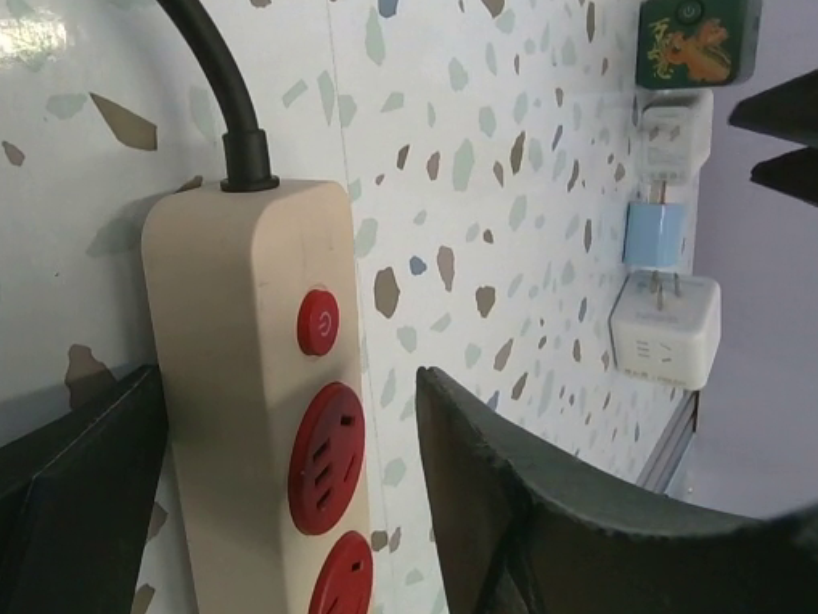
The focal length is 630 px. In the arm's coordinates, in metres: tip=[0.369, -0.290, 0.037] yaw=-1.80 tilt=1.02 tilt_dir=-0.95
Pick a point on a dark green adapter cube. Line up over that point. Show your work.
Dark green adapter cube: at (698, 36)
Spot straight below the gripper: (290, 378)
Offset right in the image ≈ 0.333 m
Offset up in the image ≈ 0.134 m
Image right, in the arm's axes = (cos(yaw), sin(yaw)) = (cos(-1.80), sin(-1.80)) = (-0.227, -0.974)
Image up, in the arm's axes = (-sin(yaw), cos(yaw)) = (0.974, -0.227)
Move = offset right × image right + offset up × image up = 0.333 × (-0.227, -0.974) + 0.134 × (0.974, -0.227) = (0.055, -0.355) m
New position = tip + move = (0.369, -0.290) + (0.055, -0.355) = (0.424, -0.645) m
Distance to move = √(0.055² + (-0.355)²) = 0.359 m
Lined up before the move (within 0.02 m)? 0.359 ≥ 0.02, so no
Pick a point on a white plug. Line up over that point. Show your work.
White plug: at (666, 319)
Spot straight below the gripper: (290, 378)
Offset right in the image ≈ 0.340 m
Offset up in the image ≈ -0.040 m (as if seen from straight overhead; perspective puts the point's pixel above the landing spot)
Image right, in the arm's axes = (cos(yaw), sin(yaw)) = (cos(-1.80), sin(-1.80)) = (-0.227, -0.974)
Image up, in the arm's axes = (-sin(yaw), cos(yaw)) = (0.974, -0.227)
Move = offset right × image right + offset up × image up = 0.340 × (-0.227, -0.974) + (-0.040) × (0.974, -0.227) = (-0.116, -0.322) m
New position = tip + move = (0.369, -0.290) + (-0.116, -0.322) = (0.253, -0.612) m
Distance to move = √((-0.116)² + (-0.322)²) = 0.342 m
Lined up before the move (within 0.02 m)? 0.342 ≥ 0.02, so no
